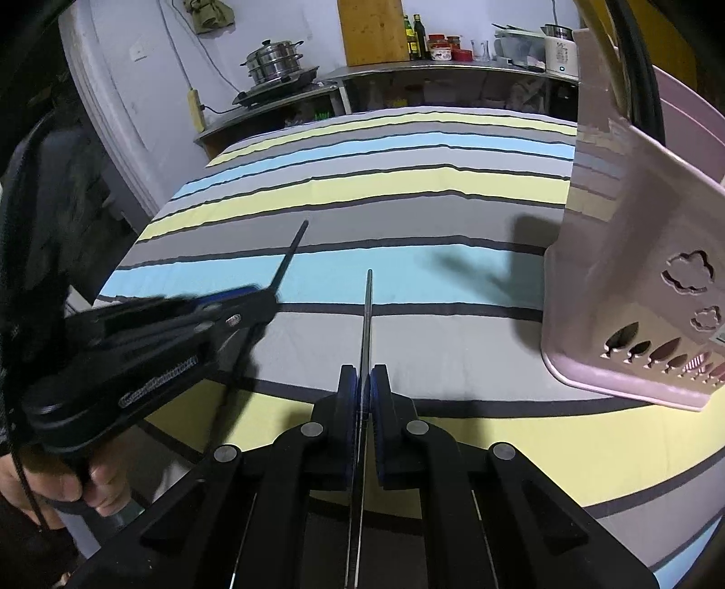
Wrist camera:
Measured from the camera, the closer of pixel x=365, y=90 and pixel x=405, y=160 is pixel x=405, y=160.
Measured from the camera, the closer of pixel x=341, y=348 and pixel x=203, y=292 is pixel x=341, y=348.
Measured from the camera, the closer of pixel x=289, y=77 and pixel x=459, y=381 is pixel x=459, y=381.
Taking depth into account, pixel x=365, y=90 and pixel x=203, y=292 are 131.4 centimeters apart.
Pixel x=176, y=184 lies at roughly 99.2 centimeters from the camera.
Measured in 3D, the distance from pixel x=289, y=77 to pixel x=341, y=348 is 119.0 centimeters.
